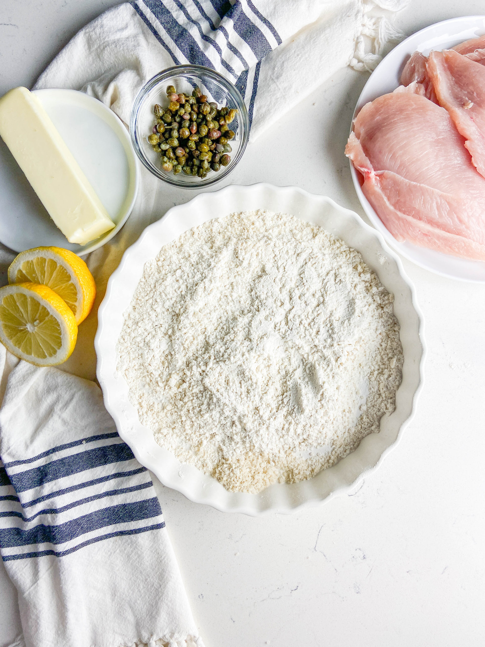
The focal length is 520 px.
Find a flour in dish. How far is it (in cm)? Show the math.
Location: (260, 350)
Opposite edges: (125, 313), (398, 385)
Apparent size = √((398 − 125)² + (385 − 313)²) = 282 px
Physical size ≈ 21.3 cm
Depth = focal length × physical size ÷ apparent size = 520 × 21.3 ÷ 282 = 39.3 cm
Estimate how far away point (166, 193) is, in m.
0.43
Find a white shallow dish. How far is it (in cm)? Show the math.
Location: (304, 212)
Opposite edges: (216, 507), (301, 191)
Apparent size = √((301 − 216)² + (507 − 191)²) = 327 px
Physical size ≈ 24.6 cm
Depth = focal length × physical size ÷ apparent size = 520 × 24.6 ÷ 327 = 39.1 cm
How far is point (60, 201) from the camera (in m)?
0.39
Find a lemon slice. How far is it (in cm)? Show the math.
Location: (57, 276)
Opposite edges: (19, 254), (94, 297)
Apparent size = √((94 − 19)² + (297 − 254)²) = 86 px
Physical size ≈ 6.5 cm
Depth = focal length × physical size ÷ apparent size = 520 × 6.5 ÷ 86 = 39.3 cm
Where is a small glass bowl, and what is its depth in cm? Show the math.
Location: (187, 86)
Opposite edges: (145, 166), (222, 77)
Apparent size = √((222 − 145)² + (166 − 77)²) = 118 px
Physical size ≈ 9.4 cm
Depth = focal length × physical size ÷ apparent size = 520 × 9.4 ÷ 118 = 41.4 cm
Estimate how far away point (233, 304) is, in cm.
38.9
